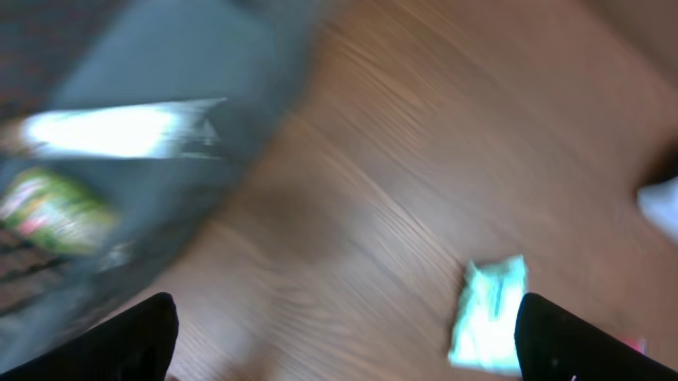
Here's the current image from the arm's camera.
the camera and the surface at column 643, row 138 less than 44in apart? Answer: yes
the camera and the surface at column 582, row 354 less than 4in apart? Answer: yes
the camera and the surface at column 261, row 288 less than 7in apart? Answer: no
